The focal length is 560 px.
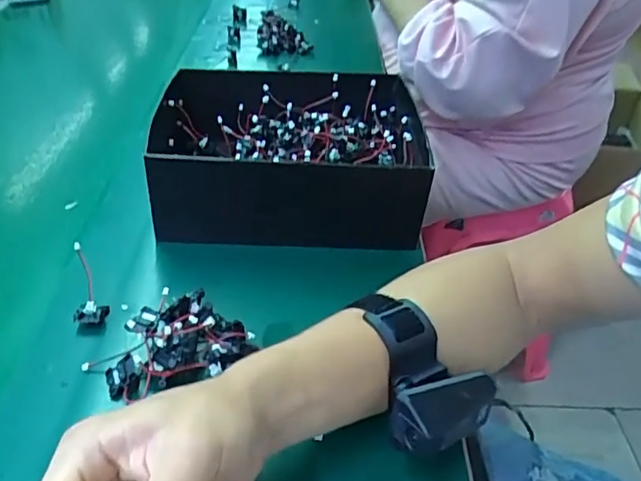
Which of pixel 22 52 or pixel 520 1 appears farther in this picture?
pixel 22 52

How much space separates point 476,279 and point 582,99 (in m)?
0.639

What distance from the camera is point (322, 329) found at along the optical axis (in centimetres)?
31.8

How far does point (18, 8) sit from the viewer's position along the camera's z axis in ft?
3.960

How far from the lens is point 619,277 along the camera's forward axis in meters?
0.362

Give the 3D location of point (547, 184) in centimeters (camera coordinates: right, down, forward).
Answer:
(37.9, -9.4, 95.5)

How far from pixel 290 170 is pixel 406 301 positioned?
0.153 metres

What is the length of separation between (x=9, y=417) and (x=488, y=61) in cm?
64.5

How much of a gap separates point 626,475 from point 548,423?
163 millimetres

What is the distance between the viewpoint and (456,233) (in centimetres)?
102.8

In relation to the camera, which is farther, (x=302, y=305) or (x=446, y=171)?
(x=446, y=171)

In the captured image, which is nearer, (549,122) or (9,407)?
(9,407)

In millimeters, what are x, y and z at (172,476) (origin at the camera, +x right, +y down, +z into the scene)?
(-57, 90, 210)

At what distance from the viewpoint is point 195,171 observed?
0.443 m

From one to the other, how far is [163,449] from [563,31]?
0.681 meters

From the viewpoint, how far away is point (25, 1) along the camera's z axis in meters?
1.192

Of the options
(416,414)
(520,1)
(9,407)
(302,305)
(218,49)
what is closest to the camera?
(416,414)

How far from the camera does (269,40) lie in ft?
2.996

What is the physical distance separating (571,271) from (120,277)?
33.7 centimetres

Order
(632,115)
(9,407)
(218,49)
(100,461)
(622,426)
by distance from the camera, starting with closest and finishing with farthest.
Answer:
1. (100,461)
2. (9,407)
3. (218,49)
4. (622,426)
5. (632,115)

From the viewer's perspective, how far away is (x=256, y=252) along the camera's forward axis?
0.476m

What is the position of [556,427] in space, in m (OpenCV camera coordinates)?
(0.497, 0.395, 1.200)

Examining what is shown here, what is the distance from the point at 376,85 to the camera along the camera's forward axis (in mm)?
574
